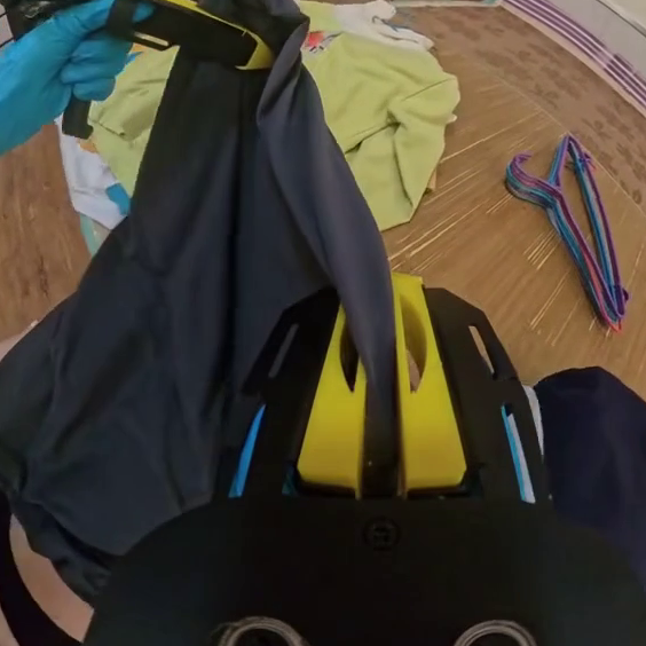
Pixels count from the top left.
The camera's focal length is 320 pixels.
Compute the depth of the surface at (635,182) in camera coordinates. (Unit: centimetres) 58.8
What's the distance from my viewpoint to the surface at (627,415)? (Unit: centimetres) 25.0
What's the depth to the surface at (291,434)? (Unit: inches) 2.8
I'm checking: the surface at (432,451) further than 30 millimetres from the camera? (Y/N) Y
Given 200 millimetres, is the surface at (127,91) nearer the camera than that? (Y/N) N
